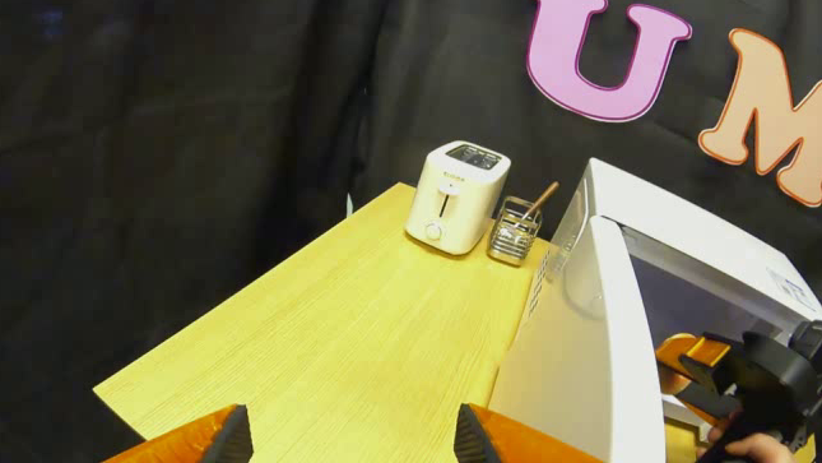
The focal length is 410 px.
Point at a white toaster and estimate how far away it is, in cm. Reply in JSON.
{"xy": [458, 198], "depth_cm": 65.0}
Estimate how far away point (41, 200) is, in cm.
37.0
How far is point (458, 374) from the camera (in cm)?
45.4
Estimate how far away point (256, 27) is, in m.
0.52
